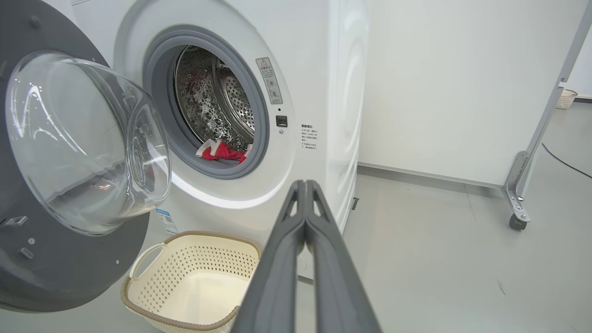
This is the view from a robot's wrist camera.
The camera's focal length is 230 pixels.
Query: Tell me the distance between the camera and point <114, 162>.
Result: From where the picture was taken, point <114, 162> is about 32.5 cm away.
Query: More than 52 cm between the camera and point <408, 67>? Answer yes or no.
Result: Yes
Query: Which is nearer to the camera, would you say: point <139, 192> or point <406, 320>?
Result: Of point <139, 192> and point <406, 320>, the shallower in depth is point <139, 192>.
Query: Which has the larger distance to the camera, point <123, 52> or point <200, 254>?
Result: From the camera's viewpoint, the farther of point <123, 52> and point <200, 254> is point <200, 254>.
Query: depth from camera for point <147, 148>
Result: Looking through the camera, point <147, 148> is about 39.2 cm away.
Query: Based on this photo, what's the distance between point <123, 52> and point <408, 67>?
Result: The real-world distance between point <123, 52> and point <408, 67> is approximately 81.6 cm.
